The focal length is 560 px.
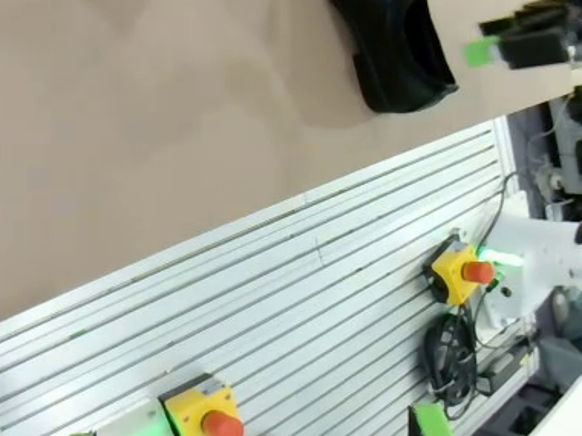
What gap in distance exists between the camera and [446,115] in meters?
0.719

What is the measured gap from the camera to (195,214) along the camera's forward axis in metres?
0.503

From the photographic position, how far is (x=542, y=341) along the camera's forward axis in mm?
2604

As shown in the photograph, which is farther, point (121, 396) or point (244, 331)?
point (244, 331)

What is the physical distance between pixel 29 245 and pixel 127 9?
0.730 ft

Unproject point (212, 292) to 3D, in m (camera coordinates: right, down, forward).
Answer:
(-0.096, 0.091, 0.671)

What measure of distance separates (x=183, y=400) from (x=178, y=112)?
33.0cm

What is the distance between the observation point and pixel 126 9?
1.498 feet

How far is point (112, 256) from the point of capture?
45.6cm

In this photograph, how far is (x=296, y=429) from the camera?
0.757 m

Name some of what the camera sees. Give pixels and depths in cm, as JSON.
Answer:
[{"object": "shoe", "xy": [377, 6], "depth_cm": 54.3}]

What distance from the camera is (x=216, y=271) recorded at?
675 millimetres

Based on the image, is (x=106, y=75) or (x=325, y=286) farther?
(x=325, y=286)

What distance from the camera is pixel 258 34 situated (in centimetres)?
54.0

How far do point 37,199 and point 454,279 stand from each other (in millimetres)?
657

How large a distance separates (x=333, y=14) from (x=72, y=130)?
32.2 centimetres

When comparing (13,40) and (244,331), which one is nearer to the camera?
(13,40)

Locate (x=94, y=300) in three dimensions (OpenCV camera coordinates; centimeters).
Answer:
(-21.7, 8.9, 58.4)
